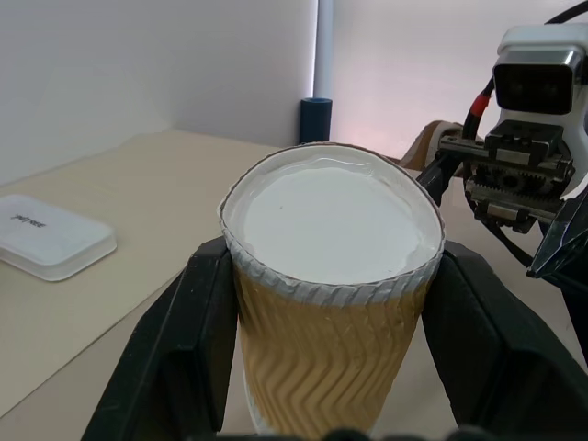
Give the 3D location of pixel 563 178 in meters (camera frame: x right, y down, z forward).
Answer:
(0.156, -0.025, 0.210)

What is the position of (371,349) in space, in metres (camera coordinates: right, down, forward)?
(0.017, 0.028, 0.079)

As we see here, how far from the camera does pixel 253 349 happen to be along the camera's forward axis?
0.089 meters

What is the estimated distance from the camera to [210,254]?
3.27 inches

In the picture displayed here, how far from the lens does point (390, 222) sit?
3.53 inches

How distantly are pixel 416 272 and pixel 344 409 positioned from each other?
39mm

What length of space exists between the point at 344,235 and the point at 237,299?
30 millimetres

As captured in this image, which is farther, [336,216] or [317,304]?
[336,216]

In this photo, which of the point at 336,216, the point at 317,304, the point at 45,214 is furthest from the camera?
the point at 45,214

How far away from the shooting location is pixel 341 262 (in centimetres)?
7.7

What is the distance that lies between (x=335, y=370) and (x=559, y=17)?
0.249 meters

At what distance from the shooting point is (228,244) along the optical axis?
0.278ft

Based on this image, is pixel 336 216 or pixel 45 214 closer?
pixel 336 216

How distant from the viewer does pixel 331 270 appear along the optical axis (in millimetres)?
74

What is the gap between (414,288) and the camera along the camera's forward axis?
0.256 feet

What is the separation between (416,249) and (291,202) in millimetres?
33

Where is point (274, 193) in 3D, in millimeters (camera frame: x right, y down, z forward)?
(-6, -8, 99)

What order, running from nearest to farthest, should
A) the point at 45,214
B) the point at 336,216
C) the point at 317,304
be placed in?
the point at 317,304 < the point at 336,216 < the point at 45,214

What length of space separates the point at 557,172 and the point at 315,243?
0.198 m

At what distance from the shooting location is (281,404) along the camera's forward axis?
9.0 centimetres

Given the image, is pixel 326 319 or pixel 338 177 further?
pixel 338 177

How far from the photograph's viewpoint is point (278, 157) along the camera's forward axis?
0.352 feet
